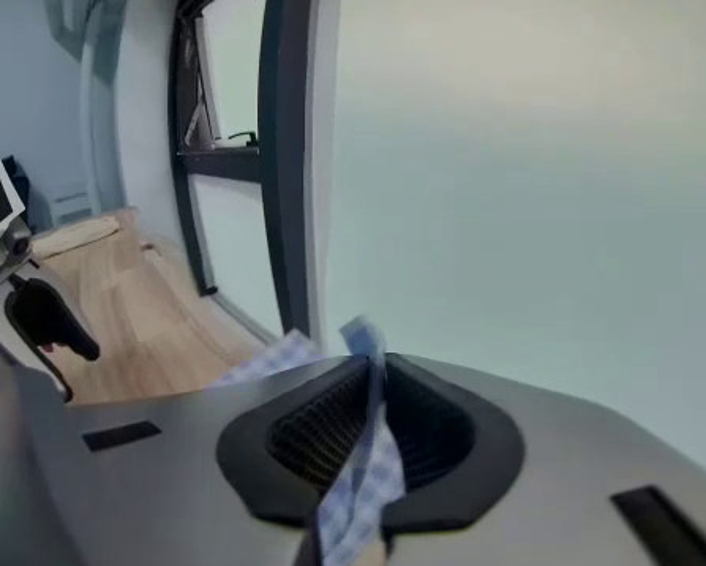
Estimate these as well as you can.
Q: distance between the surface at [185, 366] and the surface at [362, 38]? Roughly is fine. Best guess: 65 cm.
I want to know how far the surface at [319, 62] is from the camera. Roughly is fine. It's 43 cm away.
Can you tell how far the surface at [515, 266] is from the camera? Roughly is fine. Around 39 cm.
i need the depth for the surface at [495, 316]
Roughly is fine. That's 46 cm.
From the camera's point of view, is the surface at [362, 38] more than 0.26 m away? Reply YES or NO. YES.
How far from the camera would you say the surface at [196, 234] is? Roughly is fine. 126 cm.
